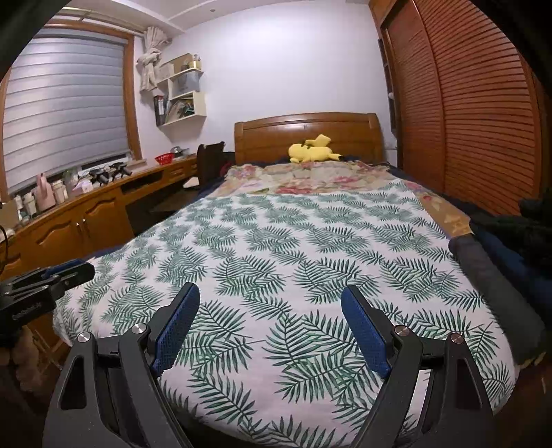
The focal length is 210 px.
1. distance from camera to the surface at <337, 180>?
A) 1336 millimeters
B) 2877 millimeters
A
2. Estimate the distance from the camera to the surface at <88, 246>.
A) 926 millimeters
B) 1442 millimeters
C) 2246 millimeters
A
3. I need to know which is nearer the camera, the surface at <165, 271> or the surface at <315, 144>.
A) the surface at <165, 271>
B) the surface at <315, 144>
A
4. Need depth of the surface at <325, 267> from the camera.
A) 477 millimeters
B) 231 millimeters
A
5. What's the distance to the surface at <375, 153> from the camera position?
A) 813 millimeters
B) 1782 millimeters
B
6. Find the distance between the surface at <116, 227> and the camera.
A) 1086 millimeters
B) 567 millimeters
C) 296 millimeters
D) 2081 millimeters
A
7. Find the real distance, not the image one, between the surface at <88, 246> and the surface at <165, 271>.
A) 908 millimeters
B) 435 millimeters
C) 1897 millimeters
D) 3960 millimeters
A
